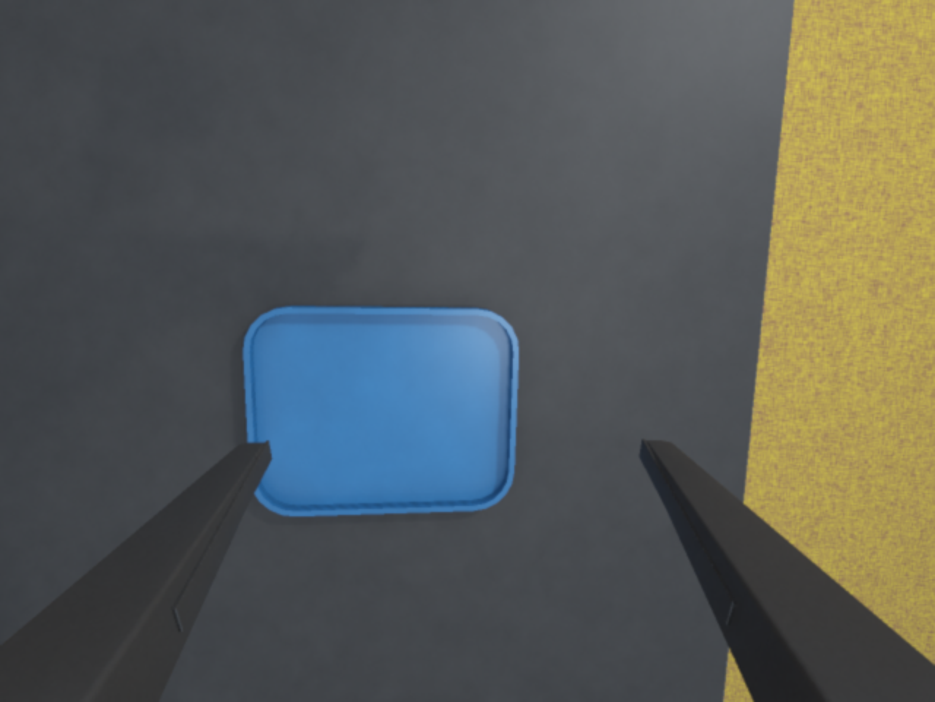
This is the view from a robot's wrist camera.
How far apart are the fingertips and the tray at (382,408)? [centimeters] Tell me briefly. -> Distance from the fingertips to the tray: 31.3 cm.
How far apart are the fingertips and point (465,337)? [centimeters] Tell me briefly. -> Distance from the fingertips to point (465,337): 30.4 cm.
How far apart are the fingertips and point (361,509)? [centimeters] Tell me briefly. -> Distance from the fingertips to point (361,509): 33.4 cm.
How far apart are the fingertips and point (105,253)? [centimeters] Tell me briefly. -> Distance from the fingertips to point (105,253): 37.9 cm.
